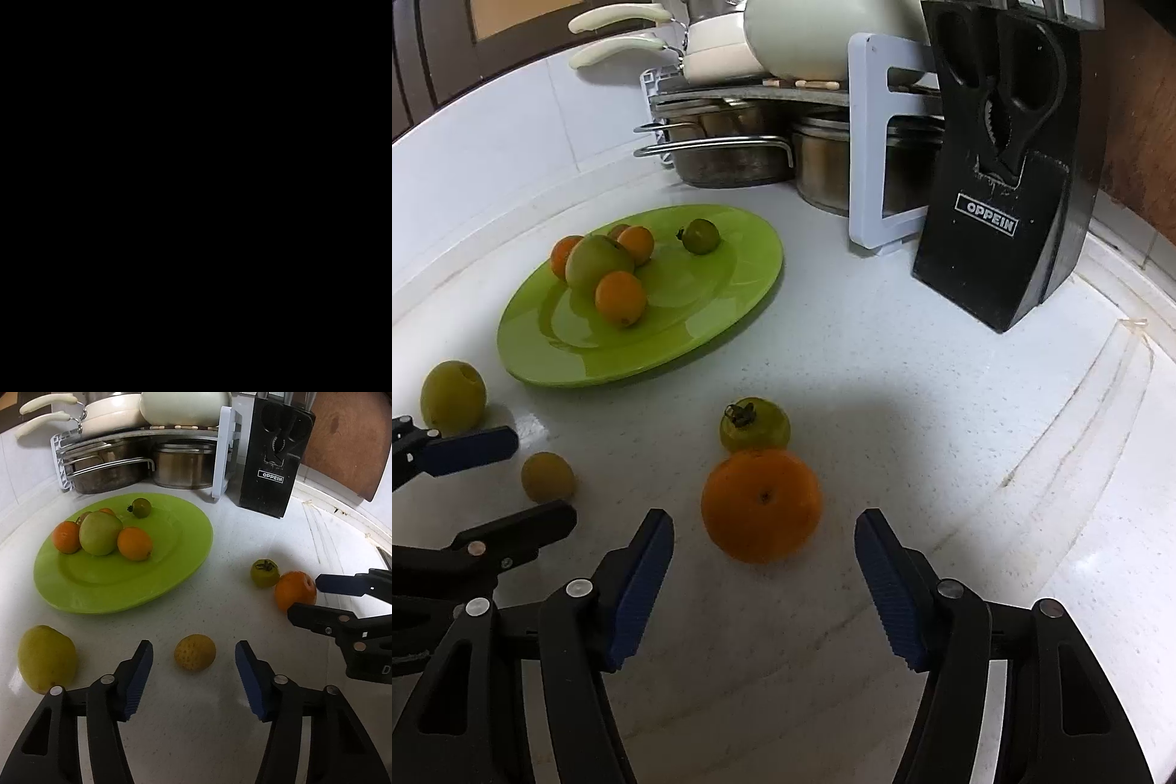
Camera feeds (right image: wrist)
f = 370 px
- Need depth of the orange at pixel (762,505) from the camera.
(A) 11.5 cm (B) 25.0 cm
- (A)
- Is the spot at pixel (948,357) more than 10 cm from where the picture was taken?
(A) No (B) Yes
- (B)
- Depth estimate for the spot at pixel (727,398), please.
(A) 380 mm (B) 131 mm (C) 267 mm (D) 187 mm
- (D)
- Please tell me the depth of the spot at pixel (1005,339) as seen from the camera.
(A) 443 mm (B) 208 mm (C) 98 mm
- (B)
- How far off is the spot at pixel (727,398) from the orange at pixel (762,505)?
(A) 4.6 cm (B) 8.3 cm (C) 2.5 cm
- (B)
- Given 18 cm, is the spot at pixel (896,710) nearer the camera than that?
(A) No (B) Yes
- (B)
